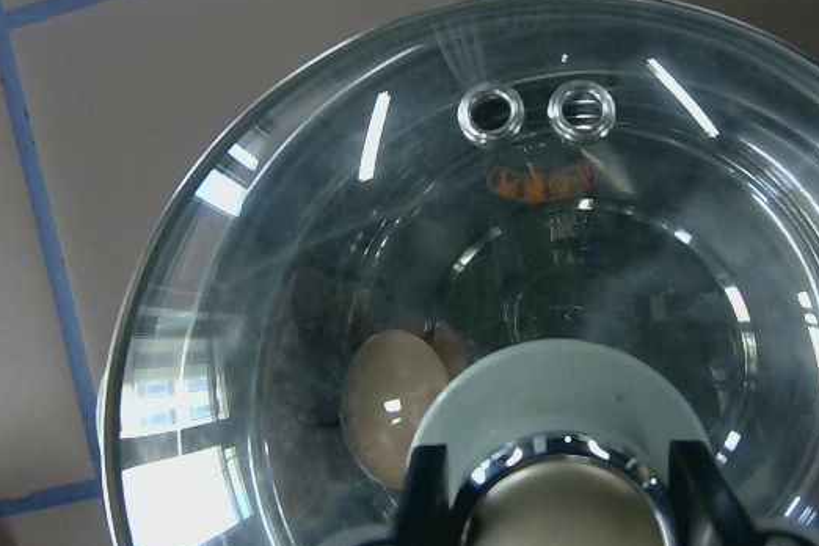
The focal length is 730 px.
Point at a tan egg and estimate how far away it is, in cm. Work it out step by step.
Pixel: (396, 377)
Edges: (359, 462), (415, 336)
Apparent size = √((415 - 359)² + (462 - 336)²) = 138 px
True size ≈ 5.0 cm
Depth = focal length · true size / apparent size = 730 · 5.0 / 138 = 26.4 cm
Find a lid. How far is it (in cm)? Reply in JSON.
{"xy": [410, 217], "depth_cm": 26.5}
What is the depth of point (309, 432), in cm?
25.3
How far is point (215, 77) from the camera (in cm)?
35.1
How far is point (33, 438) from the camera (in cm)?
36.4
